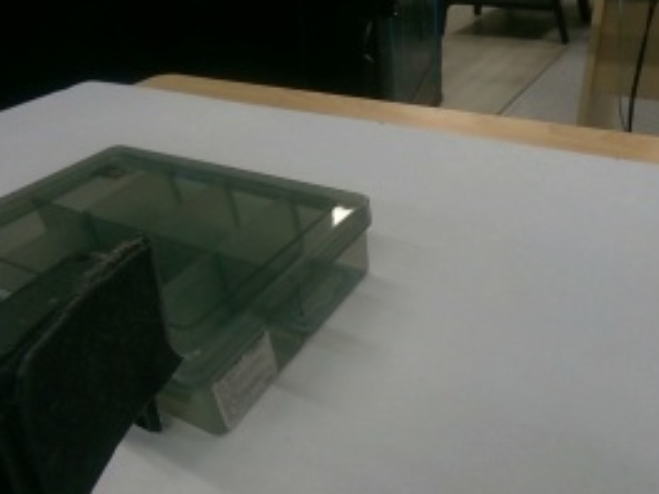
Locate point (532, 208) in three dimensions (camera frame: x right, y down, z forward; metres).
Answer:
(0.133, -0.025, 0.341)

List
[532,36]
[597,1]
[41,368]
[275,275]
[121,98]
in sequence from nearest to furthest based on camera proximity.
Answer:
[41,368], [275,275], [121,98], [597,1], [532,36]

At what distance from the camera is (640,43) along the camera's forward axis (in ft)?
4.281

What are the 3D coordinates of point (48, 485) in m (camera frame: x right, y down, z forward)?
(-0.031, 0.027, 0.064)

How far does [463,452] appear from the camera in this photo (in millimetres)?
201

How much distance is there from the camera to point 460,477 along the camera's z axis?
0.632 feet

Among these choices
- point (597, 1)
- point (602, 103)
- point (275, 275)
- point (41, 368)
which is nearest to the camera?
point (41, 368)

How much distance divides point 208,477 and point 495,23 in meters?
3.887

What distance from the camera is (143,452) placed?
22.4 cm

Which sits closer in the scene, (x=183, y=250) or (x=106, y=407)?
(x=106, y=407)

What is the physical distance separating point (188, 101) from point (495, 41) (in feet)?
10.043

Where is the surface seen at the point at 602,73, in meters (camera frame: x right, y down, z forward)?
(0.746, -0.475, 1.409)

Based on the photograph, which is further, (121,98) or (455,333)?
(121,98)

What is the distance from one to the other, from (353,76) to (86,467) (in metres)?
1.654

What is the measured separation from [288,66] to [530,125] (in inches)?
42.06

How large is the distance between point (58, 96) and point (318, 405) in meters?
0.576

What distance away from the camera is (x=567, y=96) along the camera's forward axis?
2329mm

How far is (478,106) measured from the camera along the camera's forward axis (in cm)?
233.2

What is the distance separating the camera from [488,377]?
0.230 metres

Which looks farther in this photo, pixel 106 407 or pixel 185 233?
pixel 185 233

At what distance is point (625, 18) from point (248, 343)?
1.473 metres

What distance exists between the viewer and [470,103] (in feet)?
7.819

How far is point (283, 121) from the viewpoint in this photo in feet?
1.694
